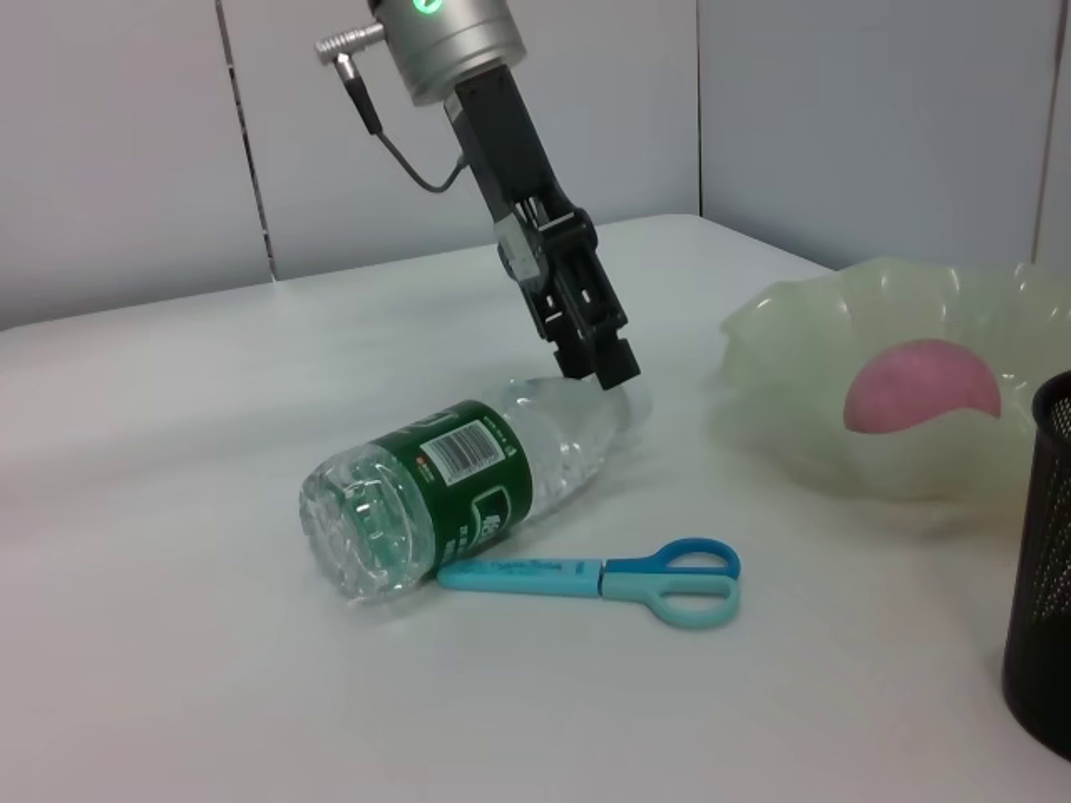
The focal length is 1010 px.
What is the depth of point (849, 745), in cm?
32.9
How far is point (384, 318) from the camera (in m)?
0.740
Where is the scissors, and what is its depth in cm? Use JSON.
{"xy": [645, 581], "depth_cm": 40.5}
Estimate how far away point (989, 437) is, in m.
0.391
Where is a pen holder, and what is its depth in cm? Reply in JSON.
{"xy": [1040, 634], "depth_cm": 31.6}
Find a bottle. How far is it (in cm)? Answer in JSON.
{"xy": [399, 506], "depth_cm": 39.3}
